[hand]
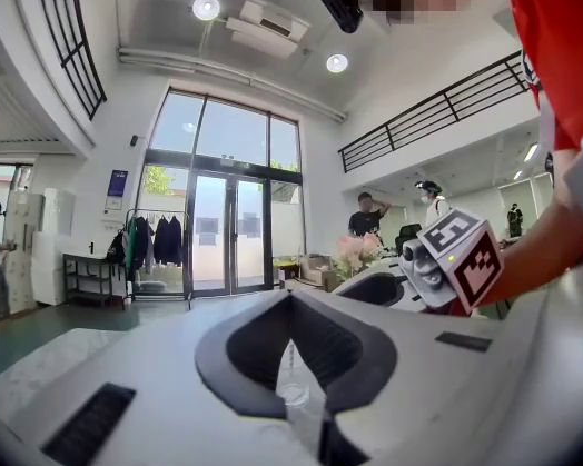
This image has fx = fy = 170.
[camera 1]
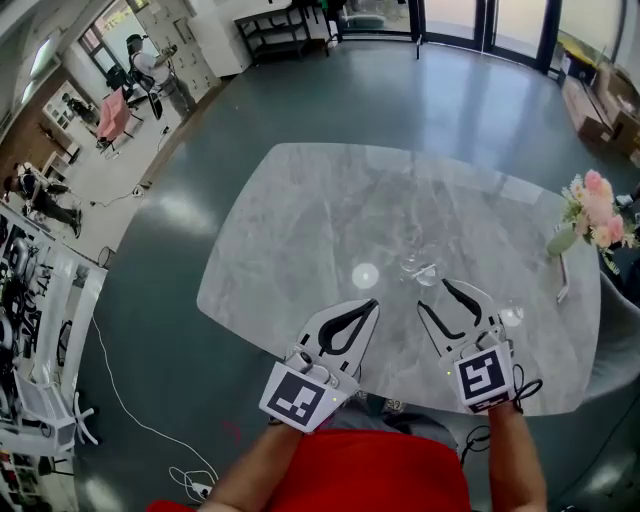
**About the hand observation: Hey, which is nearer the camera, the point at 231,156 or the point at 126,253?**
The point at 126,253.

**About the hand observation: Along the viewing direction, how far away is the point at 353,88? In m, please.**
3.92 meters.

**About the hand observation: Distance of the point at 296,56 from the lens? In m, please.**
3.03 meters.

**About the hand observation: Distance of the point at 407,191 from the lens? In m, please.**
4.94 meters.

